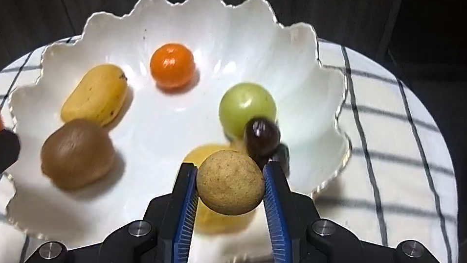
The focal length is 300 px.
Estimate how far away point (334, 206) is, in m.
0.221
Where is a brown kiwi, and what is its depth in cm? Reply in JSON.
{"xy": [77, 155], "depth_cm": 20.3}
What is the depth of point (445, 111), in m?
0.524
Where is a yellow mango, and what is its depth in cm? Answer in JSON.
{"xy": [97, 95], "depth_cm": 26.0}
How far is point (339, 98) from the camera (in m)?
0.211
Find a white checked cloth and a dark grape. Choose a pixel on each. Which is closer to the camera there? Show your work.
White checked cloth: pixel (396, 127), depth ≈ 26.7 cm
Dark grape: pixel (260, 135), depth ≈ 20.9 cm
Compare the depths: 20.9 < 26.7
Answer: dark grape
